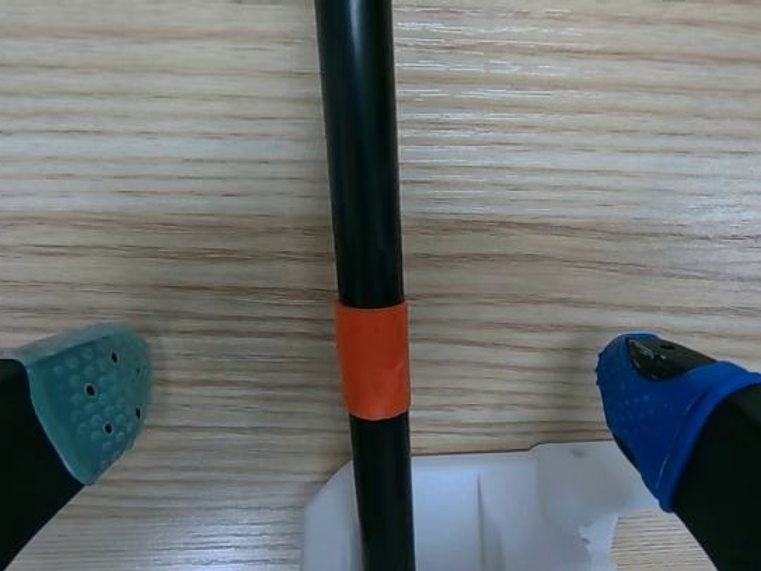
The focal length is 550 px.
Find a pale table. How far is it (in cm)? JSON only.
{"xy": [641, 169], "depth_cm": 12.0}
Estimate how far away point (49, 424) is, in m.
0.086
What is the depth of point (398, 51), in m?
0.106
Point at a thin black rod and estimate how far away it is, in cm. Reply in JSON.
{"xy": [360, 169], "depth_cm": 8.4}
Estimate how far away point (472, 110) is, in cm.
11.2
